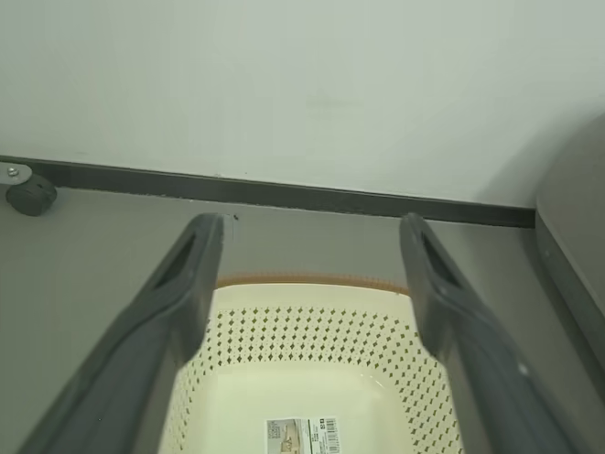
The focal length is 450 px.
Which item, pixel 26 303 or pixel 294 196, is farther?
pixel 294 196

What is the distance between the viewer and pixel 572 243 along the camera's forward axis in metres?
0.622

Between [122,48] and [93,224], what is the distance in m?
0.267

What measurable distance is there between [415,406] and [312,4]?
50.3cm

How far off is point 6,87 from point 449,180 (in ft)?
2.250

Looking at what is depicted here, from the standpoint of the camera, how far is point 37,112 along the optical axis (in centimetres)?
63.1

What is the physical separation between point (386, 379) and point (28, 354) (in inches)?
16.97

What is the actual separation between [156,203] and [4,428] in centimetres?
37.4

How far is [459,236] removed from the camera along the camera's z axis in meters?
0.790

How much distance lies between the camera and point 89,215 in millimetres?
689

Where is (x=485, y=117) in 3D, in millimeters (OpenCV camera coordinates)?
(279, -166, 665)

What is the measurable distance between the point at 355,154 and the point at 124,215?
37.7 cm

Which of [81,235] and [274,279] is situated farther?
[81,235]

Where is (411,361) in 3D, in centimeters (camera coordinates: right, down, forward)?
(13.0, 15.9, 52.8)

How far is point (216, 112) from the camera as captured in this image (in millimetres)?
645

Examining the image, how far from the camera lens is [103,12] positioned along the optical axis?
54.1 cm

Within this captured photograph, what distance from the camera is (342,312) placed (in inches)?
20.37

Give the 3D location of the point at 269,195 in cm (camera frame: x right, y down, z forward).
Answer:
(-5.4, -5.3, 74.8)

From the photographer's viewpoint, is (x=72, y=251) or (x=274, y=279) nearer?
(x=274, y=279)

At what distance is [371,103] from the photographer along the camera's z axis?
64.4 centimetres

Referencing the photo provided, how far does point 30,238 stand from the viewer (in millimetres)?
641
